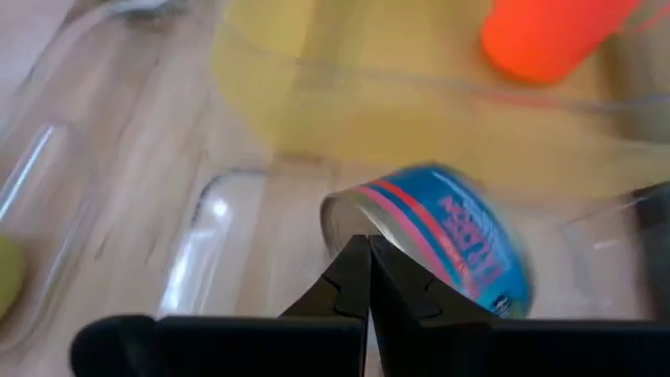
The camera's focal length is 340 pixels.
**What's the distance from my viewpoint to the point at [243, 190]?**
That's 20.5 cm.

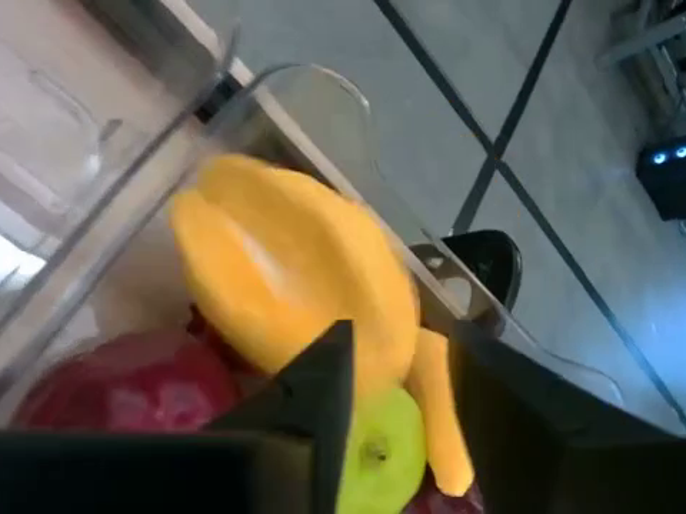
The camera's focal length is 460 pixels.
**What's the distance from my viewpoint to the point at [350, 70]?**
That's 149.8 cm.

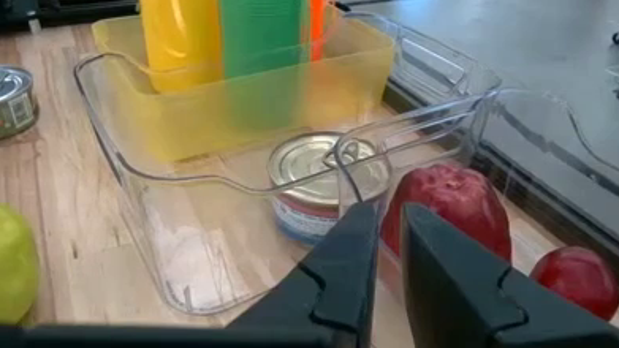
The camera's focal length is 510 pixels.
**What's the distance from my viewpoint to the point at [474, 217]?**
That's 25.6 cm.

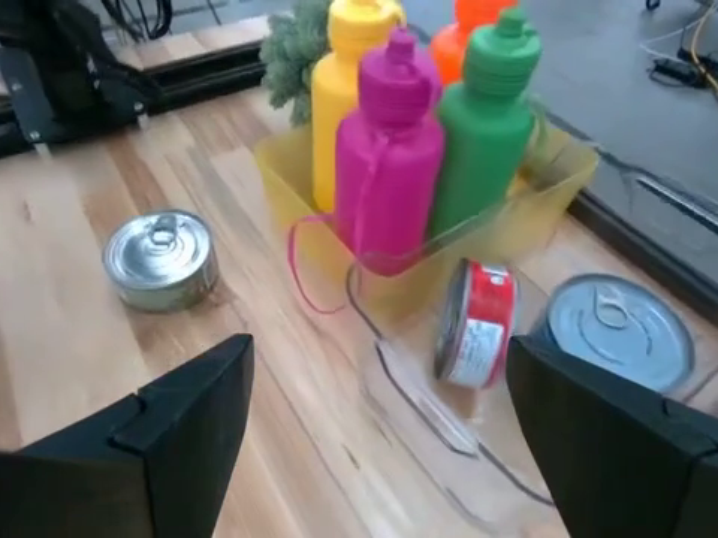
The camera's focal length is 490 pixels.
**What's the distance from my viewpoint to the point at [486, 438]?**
That's 33.2 cm.

